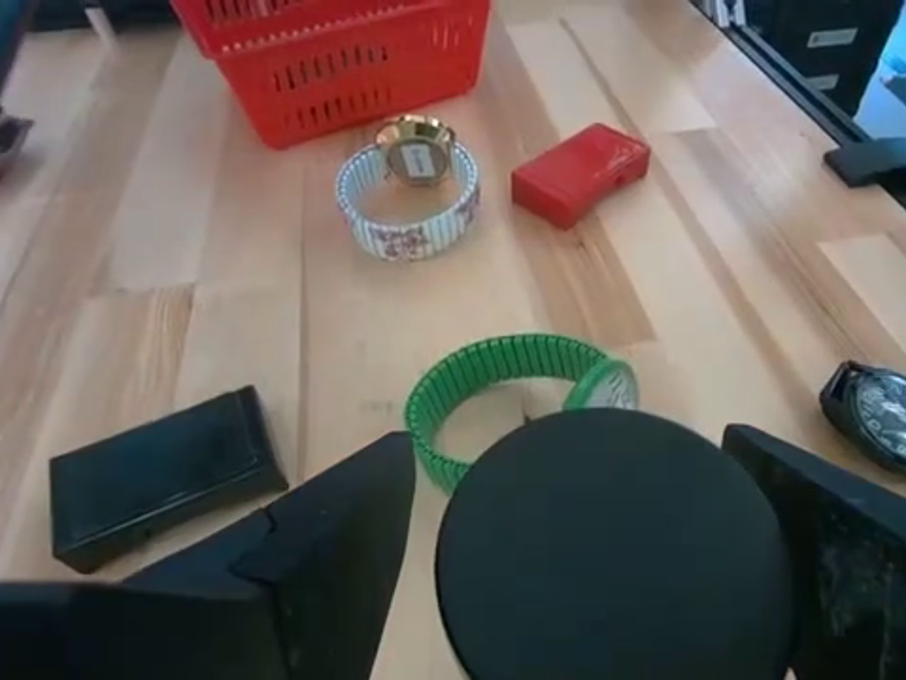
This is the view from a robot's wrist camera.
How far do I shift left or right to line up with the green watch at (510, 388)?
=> 1.4 centimetres left
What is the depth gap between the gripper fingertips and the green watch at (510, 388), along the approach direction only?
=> 10.3 centimetres
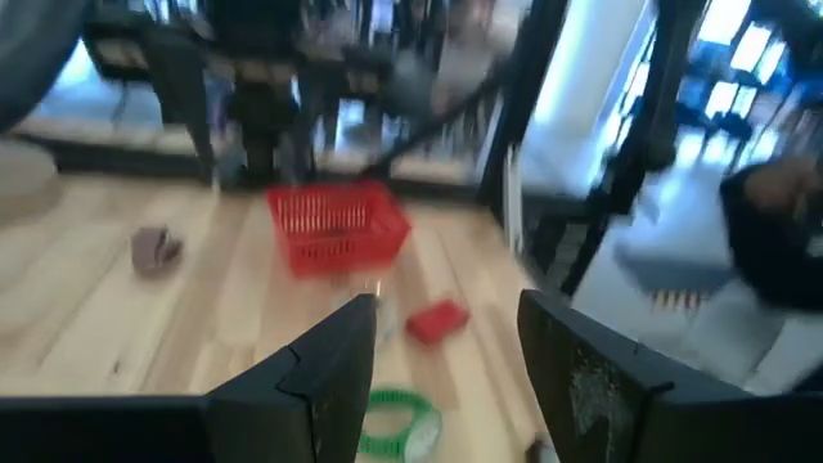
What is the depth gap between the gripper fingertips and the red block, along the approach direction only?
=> 27.2 centimetres
